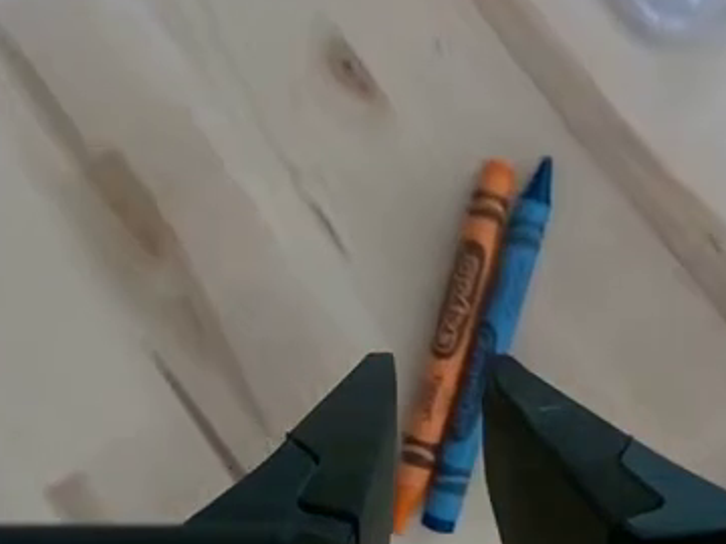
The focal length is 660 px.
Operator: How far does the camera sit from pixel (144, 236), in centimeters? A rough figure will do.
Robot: about 17 cm
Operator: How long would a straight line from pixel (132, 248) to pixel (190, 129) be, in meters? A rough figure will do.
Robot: about 0.03 m
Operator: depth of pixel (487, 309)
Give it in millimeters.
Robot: about 156 mm
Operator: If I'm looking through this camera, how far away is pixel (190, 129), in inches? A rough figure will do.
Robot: about 7 in
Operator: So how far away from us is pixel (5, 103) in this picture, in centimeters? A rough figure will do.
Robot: about 18 cm
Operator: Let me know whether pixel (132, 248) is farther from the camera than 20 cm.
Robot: no
